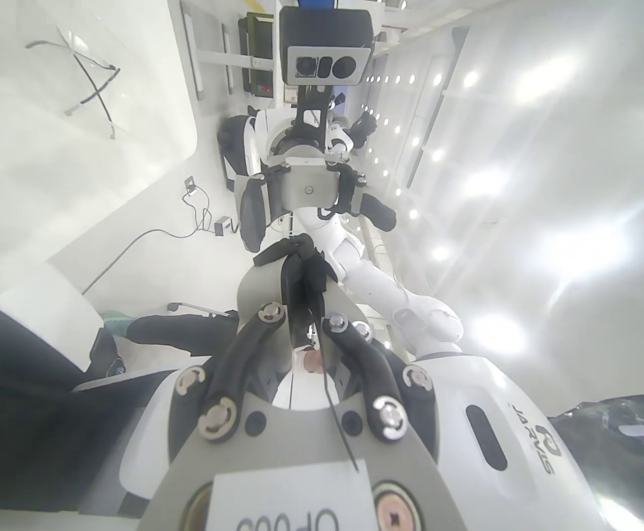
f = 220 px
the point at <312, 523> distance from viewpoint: 4 centimetres
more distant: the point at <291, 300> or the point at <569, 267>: the point at <569, 267>
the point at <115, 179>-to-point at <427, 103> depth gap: 451 centimetres
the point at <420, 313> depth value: 52 centimetres
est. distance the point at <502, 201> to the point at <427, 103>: 291 centimetres
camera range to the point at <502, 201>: 338 centimetres
